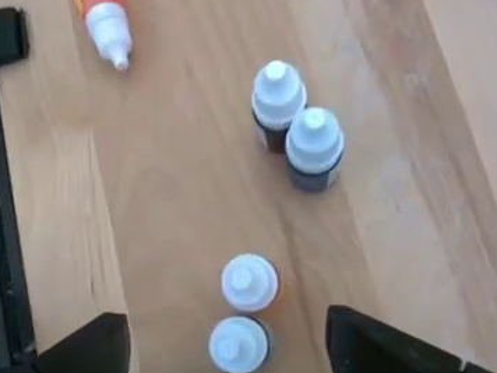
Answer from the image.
Q: If the white cap near x=247, y=275 tows the orange bottle near x=108, y=38 behind it, which way is the pair heading in the image, right or left?
A: right
Q: Should someone behind the camera, looking the same way, grab the orange bottle near x=108, y=38 with their right or left hand if they want to reach across their body?
A: right
